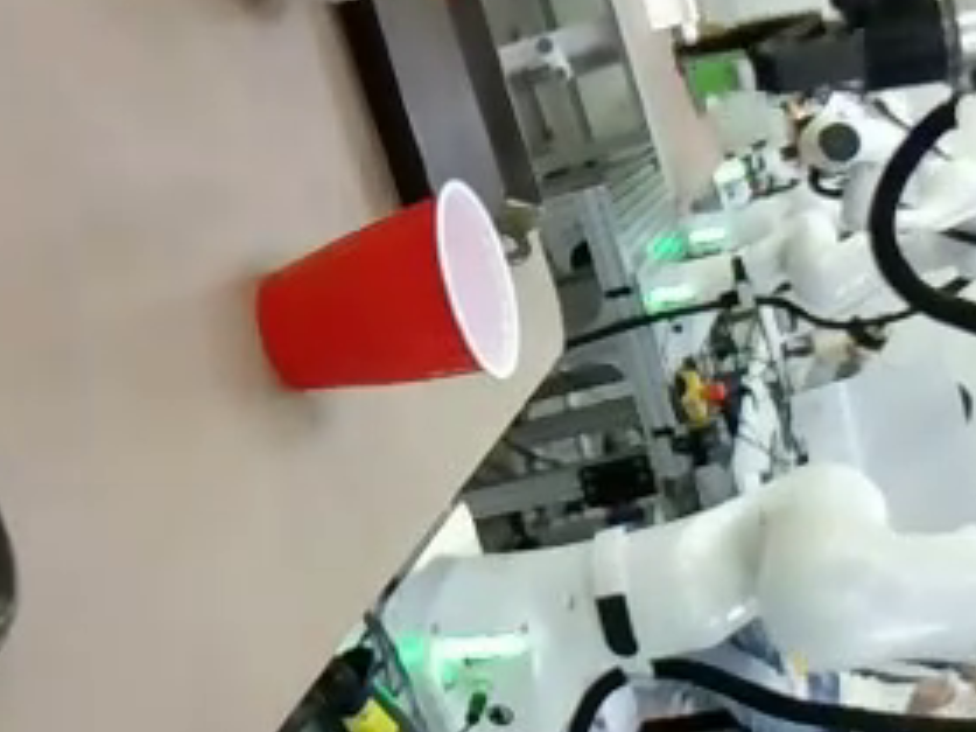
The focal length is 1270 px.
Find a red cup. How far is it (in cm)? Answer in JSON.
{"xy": [407, 302], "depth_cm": 59.4}
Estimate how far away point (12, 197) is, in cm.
47.0
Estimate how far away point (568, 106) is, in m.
3.232
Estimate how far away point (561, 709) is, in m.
1.142
